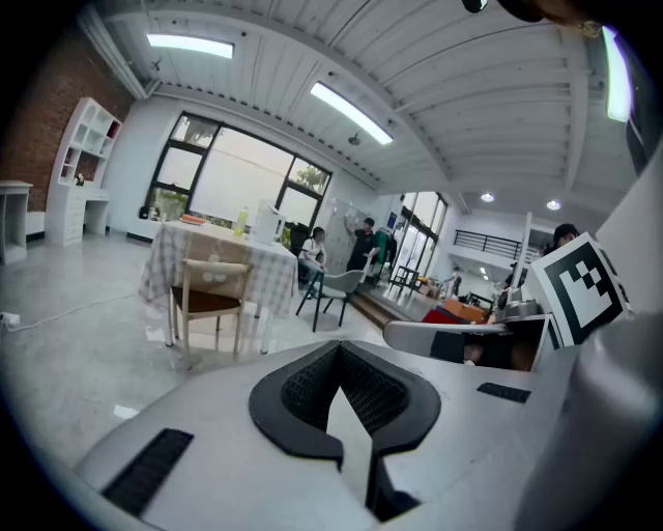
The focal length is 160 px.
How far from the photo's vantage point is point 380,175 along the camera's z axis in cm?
349.5

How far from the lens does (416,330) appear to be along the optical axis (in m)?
0.11

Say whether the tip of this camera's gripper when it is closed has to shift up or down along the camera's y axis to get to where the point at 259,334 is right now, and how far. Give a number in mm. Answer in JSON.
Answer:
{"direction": "down", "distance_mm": 577}

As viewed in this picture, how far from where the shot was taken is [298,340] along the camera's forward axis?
135.5 cm

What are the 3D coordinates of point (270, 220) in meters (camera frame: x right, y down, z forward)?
(-0.474, -0.318, 1.101)

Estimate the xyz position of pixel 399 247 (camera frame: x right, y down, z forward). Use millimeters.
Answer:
(2216, -534, 5117)

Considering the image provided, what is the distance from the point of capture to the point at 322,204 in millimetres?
3466

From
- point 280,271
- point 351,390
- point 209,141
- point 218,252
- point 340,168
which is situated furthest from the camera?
point 340,168

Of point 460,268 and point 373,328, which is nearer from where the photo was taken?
point 373,328

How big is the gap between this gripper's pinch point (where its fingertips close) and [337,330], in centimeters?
180.9

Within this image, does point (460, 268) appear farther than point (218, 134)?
Yes

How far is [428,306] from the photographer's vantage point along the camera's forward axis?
12.982 ft

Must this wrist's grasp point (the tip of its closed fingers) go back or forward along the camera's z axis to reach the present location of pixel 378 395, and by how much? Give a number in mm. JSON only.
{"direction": "back", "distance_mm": 43}

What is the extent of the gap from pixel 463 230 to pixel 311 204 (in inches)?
241.04

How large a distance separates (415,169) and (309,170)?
229.0 centimetres

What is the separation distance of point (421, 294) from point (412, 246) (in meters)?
1.83

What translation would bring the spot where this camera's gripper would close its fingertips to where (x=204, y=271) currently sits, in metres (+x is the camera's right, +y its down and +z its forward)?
(-0.612, -0.015, 0.497)

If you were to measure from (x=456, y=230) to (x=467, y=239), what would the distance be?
2.158 feet

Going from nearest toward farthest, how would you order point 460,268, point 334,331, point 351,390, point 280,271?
1. point 351,390
2. point 280,271
3. point 334,331
4. point 460,268

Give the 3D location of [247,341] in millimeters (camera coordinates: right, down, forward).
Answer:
(-703, 635, 1089)

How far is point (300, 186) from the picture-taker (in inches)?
128.38

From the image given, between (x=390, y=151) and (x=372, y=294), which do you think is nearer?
(x=390, y=151)

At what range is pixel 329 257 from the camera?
3212 mm

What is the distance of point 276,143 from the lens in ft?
8.95

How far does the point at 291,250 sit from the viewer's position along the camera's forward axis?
2733 mm

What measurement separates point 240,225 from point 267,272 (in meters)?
0.46

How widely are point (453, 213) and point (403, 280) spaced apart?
13.369 ft
